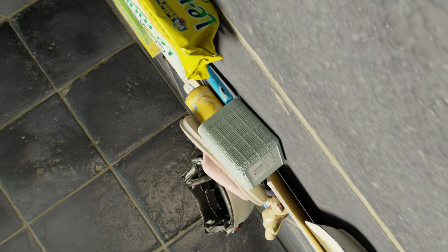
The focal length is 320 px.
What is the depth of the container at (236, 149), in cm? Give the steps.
Edges: (214, 113), (270, 174)
Physical size ≈ 13.6 cm
Size in pixels = √((270 - 214)² + (174 - 113)²) = 83 px
Depth = focal length · physical size / size in pixels = 320 · 13.6 / 83 = 52.4 cm
